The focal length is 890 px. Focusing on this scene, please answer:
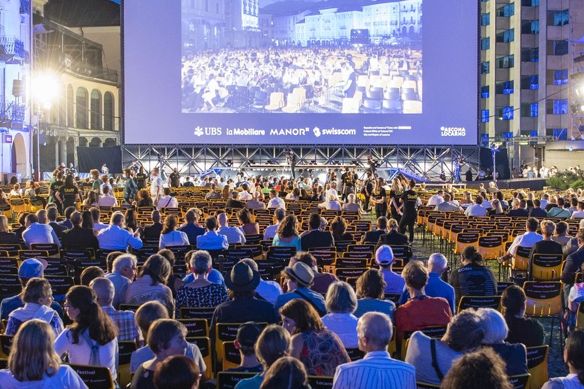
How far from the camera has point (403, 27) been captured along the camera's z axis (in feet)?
115

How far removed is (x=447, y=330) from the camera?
5.81 meters

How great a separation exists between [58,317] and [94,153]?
45033mm

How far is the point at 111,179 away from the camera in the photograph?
31857mm

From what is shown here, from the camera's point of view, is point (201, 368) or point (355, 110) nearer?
point (201, 368)

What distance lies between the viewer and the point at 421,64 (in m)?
35.3

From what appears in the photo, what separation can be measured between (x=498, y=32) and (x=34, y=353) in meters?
68.4

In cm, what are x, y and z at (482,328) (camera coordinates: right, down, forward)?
(123, 87, 570)

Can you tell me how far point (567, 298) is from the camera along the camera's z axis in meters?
9.61

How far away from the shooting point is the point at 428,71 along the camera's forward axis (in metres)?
35.3

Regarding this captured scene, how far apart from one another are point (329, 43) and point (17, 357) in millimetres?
30693

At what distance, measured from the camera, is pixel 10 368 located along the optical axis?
533cm

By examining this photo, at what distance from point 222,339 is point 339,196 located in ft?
59.7

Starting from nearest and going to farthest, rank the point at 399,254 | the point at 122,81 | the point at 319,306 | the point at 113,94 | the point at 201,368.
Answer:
the point at 201,368 < the point at 319,306 < the point at 399,254 < the point at 122,81 < the point at 113,94

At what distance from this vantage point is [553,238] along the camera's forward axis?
12.7m

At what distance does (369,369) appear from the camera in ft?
17.2

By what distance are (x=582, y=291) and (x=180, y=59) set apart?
1088 inches

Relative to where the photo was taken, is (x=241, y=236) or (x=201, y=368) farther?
(x=241, y=236)

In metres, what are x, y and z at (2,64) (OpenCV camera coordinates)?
(-13.95, -6.25, 43.27)

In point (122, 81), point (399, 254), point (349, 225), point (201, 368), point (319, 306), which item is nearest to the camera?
point (201, 368)

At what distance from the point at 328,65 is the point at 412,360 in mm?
29670

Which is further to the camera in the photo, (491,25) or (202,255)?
(491,25)

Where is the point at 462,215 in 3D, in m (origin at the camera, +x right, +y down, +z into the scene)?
(3.69, 0.45, 19.04)
